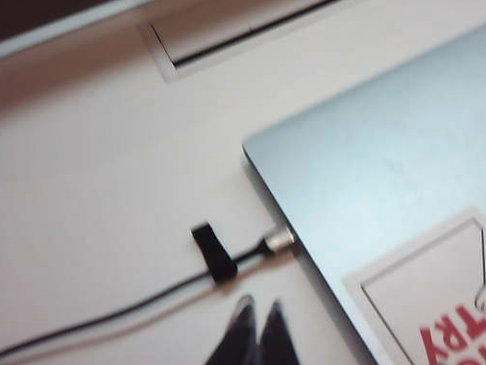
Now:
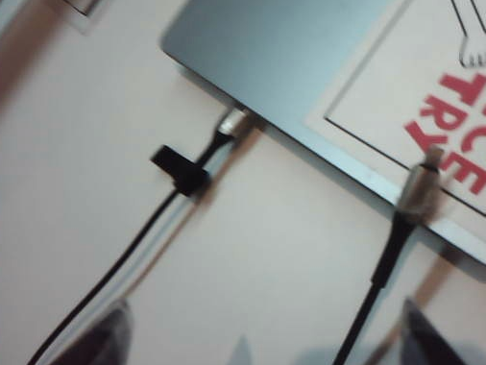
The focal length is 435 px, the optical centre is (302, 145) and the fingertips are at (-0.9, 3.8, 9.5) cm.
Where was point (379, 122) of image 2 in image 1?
[402, 315]
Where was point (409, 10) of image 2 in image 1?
[450, 239]
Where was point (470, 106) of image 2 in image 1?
[471, 339]
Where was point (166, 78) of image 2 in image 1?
[228, 164]
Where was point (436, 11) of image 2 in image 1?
[469, 253]
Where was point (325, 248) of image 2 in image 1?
out of view
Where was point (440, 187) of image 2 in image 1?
out of view
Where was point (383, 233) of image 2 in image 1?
out of view
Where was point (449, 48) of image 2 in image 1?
[469, 287]
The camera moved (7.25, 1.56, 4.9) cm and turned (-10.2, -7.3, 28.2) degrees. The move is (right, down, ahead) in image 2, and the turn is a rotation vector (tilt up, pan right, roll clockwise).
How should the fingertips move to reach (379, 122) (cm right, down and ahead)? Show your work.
Match in image 1: (402, 315)
Lens distortion: small
Corrected for the turn = (402, 315) rotated by (10.2, 7.3, -28.2) degrees = (507, 160)
Disparity in x = 507 - 379 = 128 px
Pixels from centre = 507 - 302 = 205 px
Depth = (focal length * move right - pixels from centre * move ahead) / disparity = (435 * 7.25 - 205 * 4.9) / 128 = (3153.75 - 1004.5) / 128 = 2149.25 / 128 = 16.8 cm
Right of the camera = (x - centre x) * depth / focal length = (379 - 302) * 16.8 / 435 = 3.0 cm
Down from the camera = (y - centre y) * depth / focal length = (122 - 145) * 16.8 / 435 = -0.9 cm
Offset = (right, down, depth) - fingertips = (3.0, -0.9, 16.8) - (-0.9, 3.8, 9.5) = (3.9, -4.7, 7.3) cm
Between the fingers? no
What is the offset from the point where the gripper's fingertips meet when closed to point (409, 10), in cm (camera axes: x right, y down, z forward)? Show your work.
Match in image 1: (450, 239)
Lens distortion: small
Corrected for the turn = (450, 239) rotated by (10.2, 7.3, -28.2) degrees = (521, 68)
Disparity in x = 521 - 409 = 112 px
Pixels from centre = 521 - 302 = 219 px
Depth = (focal length * move right - pixels from centre * move ahead) / disparity = (435 * 7.25 - 219 * 4.9) / 112 = (3153.75 - 1073.1) / 112 = 2080.65 / 112 = 18.6 cm
Right of the camera = (x - centre x) * depth / focal length = (409 - 302) * 18.6 / 435 = 4.6 cm
Down from the camera = (y - centre y) * depth / focal length = (10 - 145) * 18.6 / 435 = -5.8 cm
Offset = (right, down, depth) - fingertips = (4.6, -5.8, 18.6) - (-0.9, 3.8, 9.5) = (5.5, -9.6, 9.1) cm
Between the fingers? no
